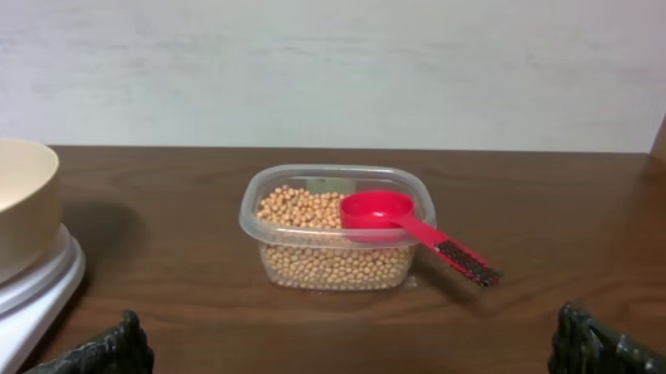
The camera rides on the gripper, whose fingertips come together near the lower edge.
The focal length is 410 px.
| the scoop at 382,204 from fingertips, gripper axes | right 32 mm, then down 76 mm, then forward 262 mm |
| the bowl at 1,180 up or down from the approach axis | down |
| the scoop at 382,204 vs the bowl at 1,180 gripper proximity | scoop |
